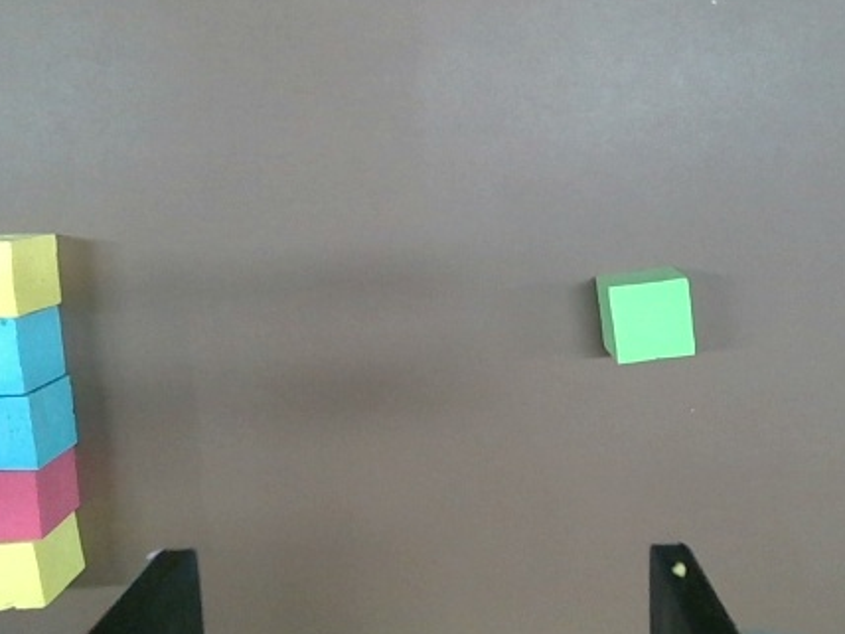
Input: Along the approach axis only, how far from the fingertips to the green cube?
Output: Estimated 40.1 cm.
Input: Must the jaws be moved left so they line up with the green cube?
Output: no
